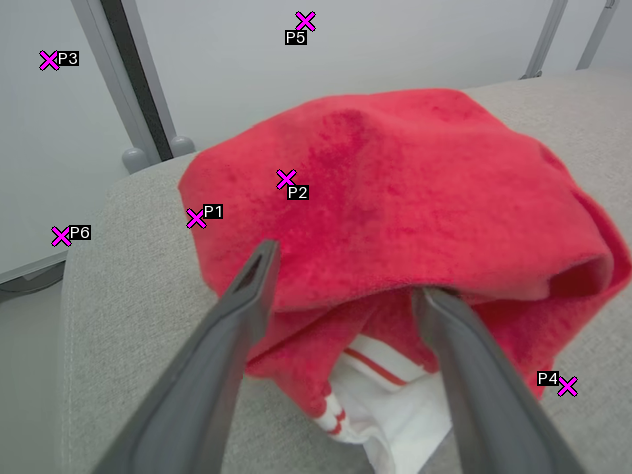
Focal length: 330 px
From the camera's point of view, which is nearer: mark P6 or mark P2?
mark P2

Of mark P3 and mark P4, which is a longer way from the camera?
mark P3

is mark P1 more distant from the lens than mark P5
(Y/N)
N

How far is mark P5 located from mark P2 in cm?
58

